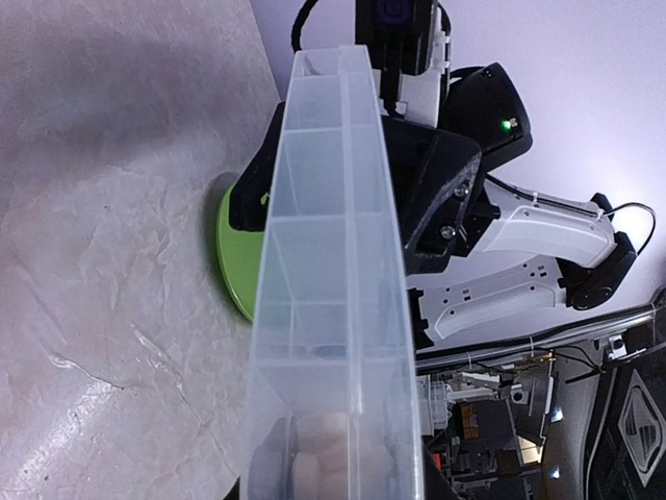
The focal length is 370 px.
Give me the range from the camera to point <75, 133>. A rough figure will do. The depth is 7 inches.
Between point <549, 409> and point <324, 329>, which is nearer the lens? Point <324, 329>, it seems.
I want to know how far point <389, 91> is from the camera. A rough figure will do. Roughly 7 inches from the viewpoint.
